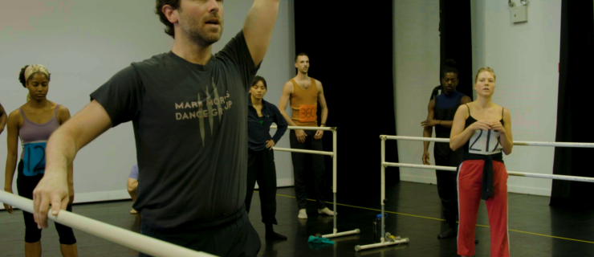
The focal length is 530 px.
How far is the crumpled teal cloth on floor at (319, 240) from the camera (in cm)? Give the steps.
Edges: (308, 239), (334, 243)
Physical size ≈ 20.8 cm
Size in pixels = √((334 - 308)² + (243 - 239)²) = 26 px
Distance from the camera = focal length · physical size / size in pixels = 530 · 20.8 / 26 = 424.0 cm
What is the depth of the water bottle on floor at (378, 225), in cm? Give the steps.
Edges: (385, 213), (376, 242)
Physical size ≈ 23.3 cm
Size in pixels = √((385 - 376)² + (242 - 213)²) = 30 px
Distance from the camera = focal length · physical size / size in pixels = 530 · 23.3 / 30 = 411.6 cm
